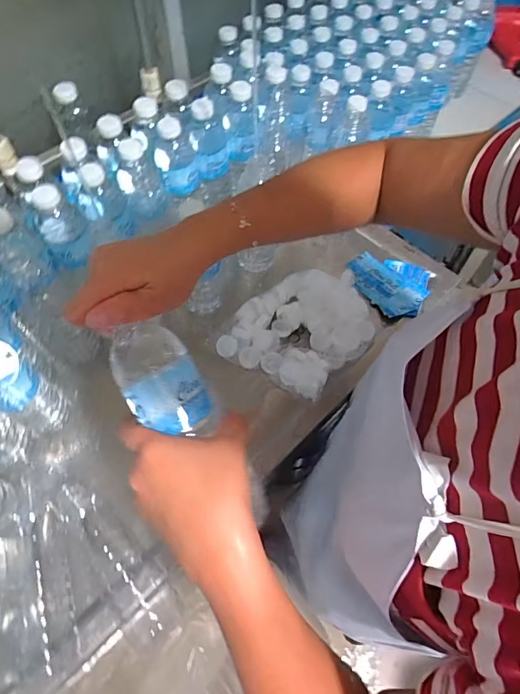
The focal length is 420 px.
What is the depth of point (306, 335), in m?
0.61
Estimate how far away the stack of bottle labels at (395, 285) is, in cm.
68.8
